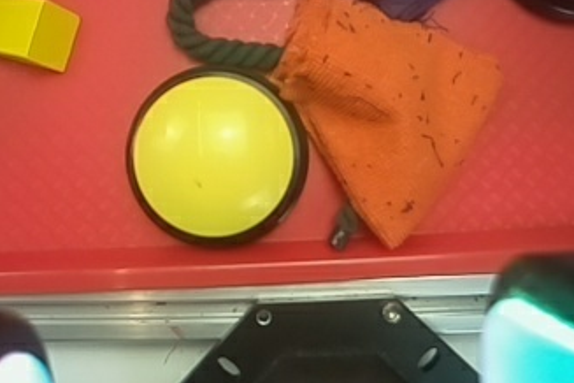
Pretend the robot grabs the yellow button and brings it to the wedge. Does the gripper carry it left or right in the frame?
left
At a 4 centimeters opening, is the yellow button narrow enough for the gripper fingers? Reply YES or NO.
NO
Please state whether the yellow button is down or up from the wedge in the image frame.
down
